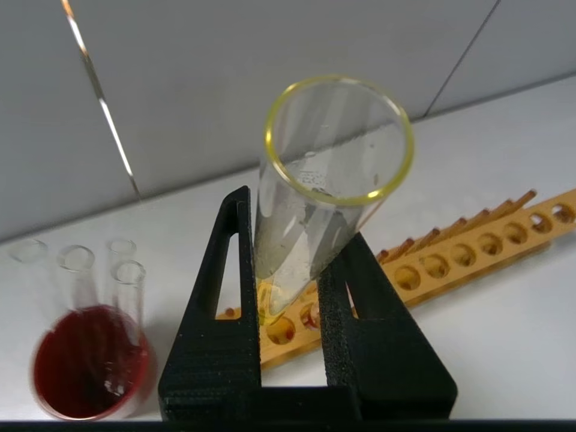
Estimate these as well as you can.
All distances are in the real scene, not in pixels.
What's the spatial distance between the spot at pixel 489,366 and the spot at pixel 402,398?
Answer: 39.0 cm.
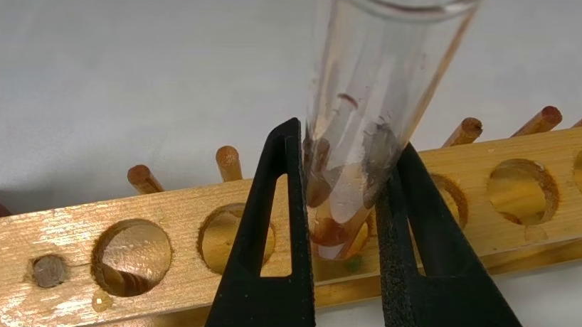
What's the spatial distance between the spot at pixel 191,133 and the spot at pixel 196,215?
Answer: 11.5 cm.
